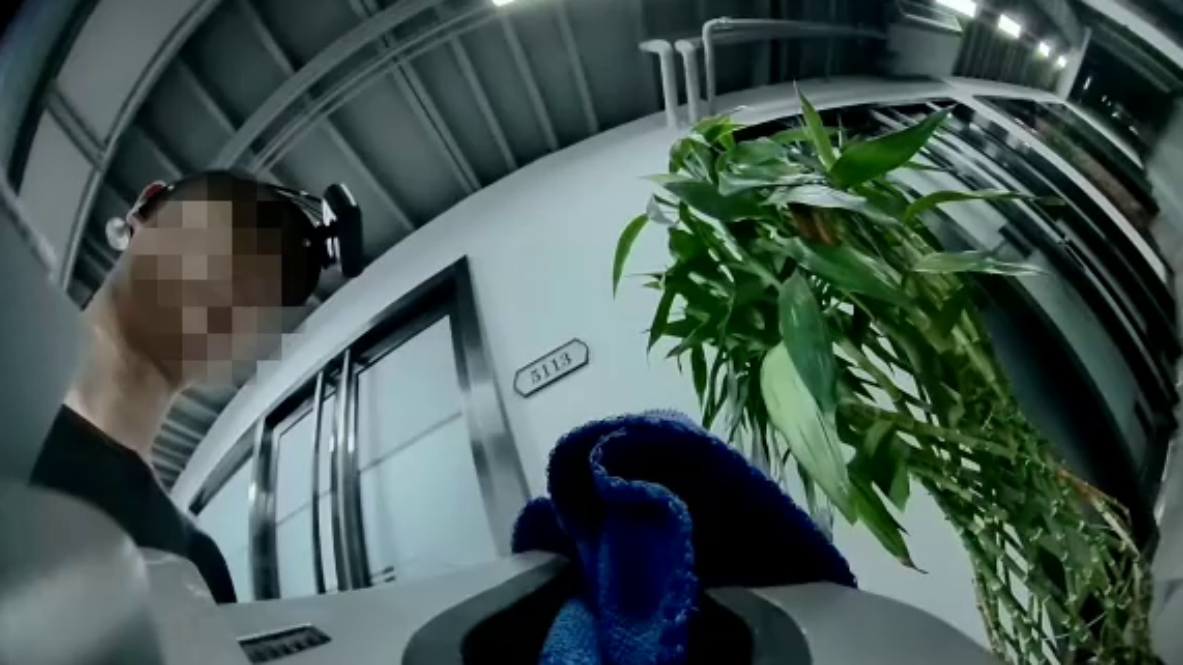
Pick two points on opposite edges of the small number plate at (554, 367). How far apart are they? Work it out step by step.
Actual size ≈ 27.5 cm
Opposite edges: (514, 389), (588, 347)
Apparent size = sqrt((588 - 514)^2 + (389 - 347)^2) = 85 px
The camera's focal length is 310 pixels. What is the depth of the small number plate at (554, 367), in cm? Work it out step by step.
Distance from the camera = focal length * actual size / apparent size = 310 * 27.5 / 85 = 100.3 cm
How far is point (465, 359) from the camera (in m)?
1.09
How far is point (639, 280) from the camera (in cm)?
105.6
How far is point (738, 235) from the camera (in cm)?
42.4
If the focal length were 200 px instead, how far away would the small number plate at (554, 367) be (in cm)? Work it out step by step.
Distance from the camera = focal length * actual size / apparent size = 200 * 27.5 / 85 = 64.7 cm
